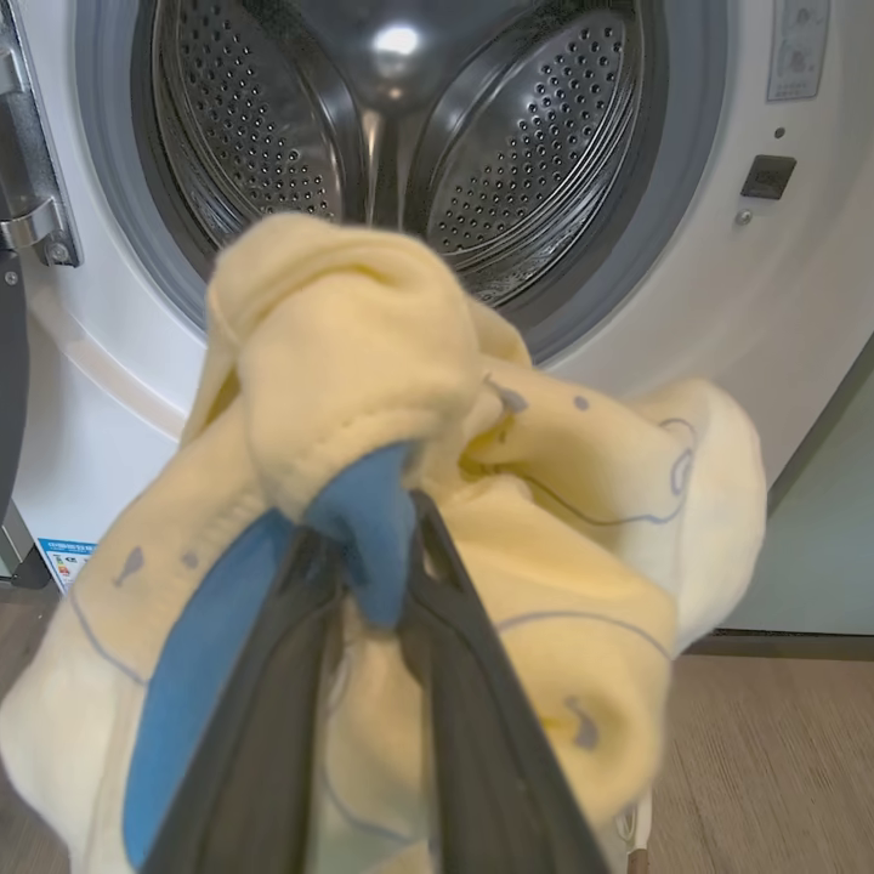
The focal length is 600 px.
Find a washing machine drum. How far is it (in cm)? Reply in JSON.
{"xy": [457, 123], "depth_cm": 33.9}
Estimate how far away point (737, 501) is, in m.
0.14
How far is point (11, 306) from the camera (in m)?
0.32
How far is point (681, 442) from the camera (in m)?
0.13
